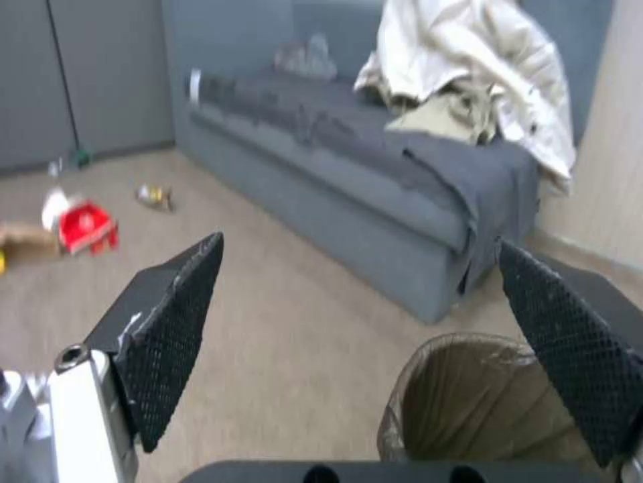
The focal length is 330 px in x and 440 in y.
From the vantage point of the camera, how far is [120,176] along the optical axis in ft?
4.19

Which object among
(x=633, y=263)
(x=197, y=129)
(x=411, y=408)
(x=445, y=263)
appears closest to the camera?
(x=411, y=408)

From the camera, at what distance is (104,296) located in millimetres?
748

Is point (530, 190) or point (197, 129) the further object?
point (197, 129)

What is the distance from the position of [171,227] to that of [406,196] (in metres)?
0.72

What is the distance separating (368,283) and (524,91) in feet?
1.84

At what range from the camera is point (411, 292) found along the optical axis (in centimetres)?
77.4

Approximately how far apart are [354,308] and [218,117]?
0.74m

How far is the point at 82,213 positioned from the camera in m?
0.93

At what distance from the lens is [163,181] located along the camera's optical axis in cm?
126.6

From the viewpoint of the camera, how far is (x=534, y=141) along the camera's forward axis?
0.86m

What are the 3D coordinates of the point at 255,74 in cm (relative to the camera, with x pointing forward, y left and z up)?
(136.9, 27.2, 52.9)

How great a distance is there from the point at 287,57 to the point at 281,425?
127.5 centimetres

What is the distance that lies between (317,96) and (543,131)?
2.166ft

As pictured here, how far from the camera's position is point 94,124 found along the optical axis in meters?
1.32

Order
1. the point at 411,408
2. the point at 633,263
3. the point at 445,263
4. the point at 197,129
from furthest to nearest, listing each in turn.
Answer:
1. the point at 197,129
2. the point at 633,263
3. the point at 445,263
4. the point at 411,408

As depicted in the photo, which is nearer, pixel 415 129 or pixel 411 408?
pixel 411 408

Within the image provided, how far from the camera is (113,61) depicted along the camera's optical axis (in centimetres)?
129.5

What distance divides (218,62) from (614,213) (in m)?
1.53

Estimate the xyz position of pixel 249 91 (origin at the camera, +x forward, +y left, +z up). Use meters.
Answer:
(1.049, 0.228, 0.365)

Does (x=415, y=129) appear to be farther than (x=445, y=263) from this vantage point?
Yes

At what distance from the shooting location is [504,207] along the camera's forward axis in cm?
72.5

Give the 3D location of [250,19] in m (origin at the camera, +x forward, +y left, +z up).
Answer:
(1.449, 0.309, 0.745)
